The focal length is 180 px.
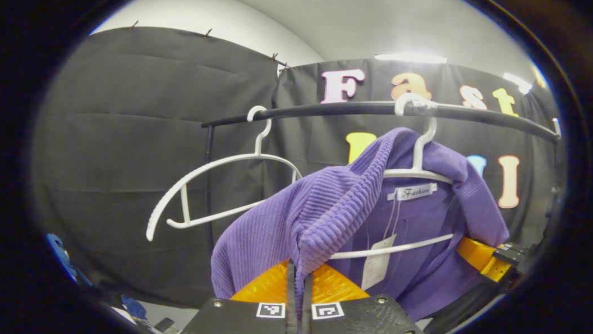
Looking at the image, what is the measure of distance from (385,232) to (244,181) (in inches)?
36.54

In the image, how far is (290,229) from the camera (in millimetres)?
128

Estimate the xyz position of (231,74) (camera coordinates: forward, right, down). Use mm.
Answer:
(985, -427, -692)

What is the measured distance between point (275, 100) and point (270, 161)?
1.746 feet

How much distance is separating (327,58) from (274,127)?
198.1 centimetres

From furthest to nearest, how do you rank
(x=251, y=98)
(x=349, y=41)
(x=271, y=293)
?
1. (x=349, y=41)
2. (x=251, y=98)
3. (x=271, y=293)

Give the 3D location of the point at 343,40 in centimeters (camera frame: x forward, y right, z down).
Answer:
(173.6, 62.4, -187.9)

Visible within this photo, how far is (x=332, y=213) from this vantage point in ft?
0.371

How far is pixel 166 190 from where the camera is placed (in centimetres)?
69.7

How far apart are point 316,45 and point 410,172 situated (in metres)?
2.562

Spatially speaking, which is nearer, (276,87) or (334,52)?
(276,87)

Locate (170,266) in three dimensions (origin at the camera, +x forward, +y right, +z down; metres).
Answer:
(0.646, -0.684, 0.617)

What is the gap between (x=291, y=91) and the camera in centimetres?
116.9

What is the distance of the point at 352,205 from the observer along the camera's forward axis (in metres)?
0.114

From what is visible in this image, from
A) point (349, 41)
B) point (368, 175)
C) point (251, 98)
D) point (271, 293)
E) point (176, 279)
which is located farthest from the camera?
point (349, 41)

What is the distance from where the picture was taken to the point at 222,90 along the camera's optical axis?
0.947 metres

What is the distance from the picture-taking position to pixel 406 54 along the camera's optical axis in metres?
1.794

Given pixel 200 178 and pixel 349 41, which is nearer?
pixel 200 178

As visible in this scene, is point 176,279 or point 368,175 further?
point 176,279

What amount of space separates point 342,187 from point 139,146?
35.60 inches

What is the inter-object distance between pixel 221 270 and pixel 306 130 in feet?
3.205

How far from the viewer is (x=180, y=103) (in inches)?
29.80

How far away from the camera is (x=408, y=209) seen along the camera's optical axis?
165mm
